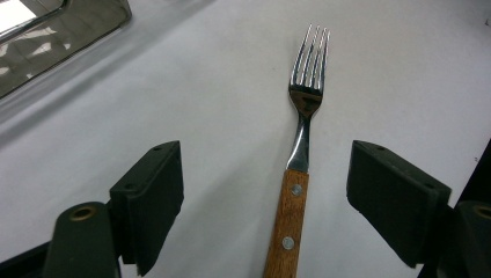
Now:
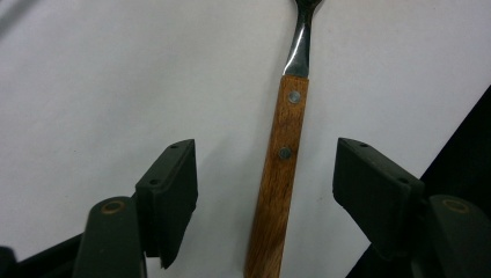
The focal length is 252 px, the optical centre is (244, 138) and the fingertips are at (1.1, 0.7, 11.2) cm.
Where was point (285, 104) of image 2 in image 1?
[288, 196]
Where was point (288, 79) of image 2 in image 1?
[291, 173]
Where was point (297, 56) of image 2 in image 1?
[298, 153]
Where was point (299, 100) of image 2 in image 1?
[300, 192]
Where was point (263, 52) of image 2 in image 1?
[268, 147]
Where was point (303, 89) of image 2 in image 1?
[304, 183]
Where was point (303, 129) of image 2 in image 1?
[304, 219]
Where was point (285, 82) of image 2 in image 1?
[288, 176]
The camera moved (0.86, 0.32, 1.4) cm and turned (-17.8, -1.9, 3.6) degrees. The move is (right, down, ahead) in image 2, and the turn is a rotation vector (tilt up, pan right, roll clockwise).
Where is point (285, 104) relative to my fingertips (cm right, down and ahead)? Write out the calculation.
Match in image 1: (288, 196)
Lens distortion: small
Without the rotation = (288, 196) rotated by (17.8, 1.9, -3.6) degrees = (297, 114)
Shift in x = 297 - 285 = 12 px
Pixels from centre = 297 - 244 = 53 px
Depth = (focal length * move right - pixels from centre * move ahead) / shift = (252 * 0.86 - 53 * 1.4) / 12 = (216.72 - 74.2) / 12 = 142.52 / 12 = 11.9 cm
Right of the camera = (x - centre x) * depth / focal length = (285 - 244) * 11.9 / 252 = 1.9 cm
Down from the camera = (y - centre y) * depth / focal length = (104 - 138) * 11.9 / 252 = -1.6 cm
From the fingertips = (right, down, depth) - fingertips = (1.9, -1.6, 11.9) - (1.1, 0.7, 11.2) = (0.8, -2.3, 0.7) cm
Would the fingertips close on that exact spot? no
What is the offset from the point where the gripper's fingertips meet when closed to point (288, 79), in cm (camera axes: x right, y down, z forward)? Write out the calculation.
Match in image 1: (291, 173)
Lens distortion: small, but there's too little parallax to triangulate reliably
Depth by eye: about 11.8 cm
Right of the camera = (x - centre x) * depth / focal length = (288 - 244) * 11.8 / 252 = 2.1 cm
Down from the camera = (y - centre y) * depth / focal length = (79 - 138) * 11.8 / 252 = -2.8 cm
From the fingertips = (right, down, depth) - fingertips = (2.1, -2.8, 11.8) - (1.1, 0.7, 11.2) = (1.0, -3.5, 0.6) cm
Would the fingertips close on that exact spot? no
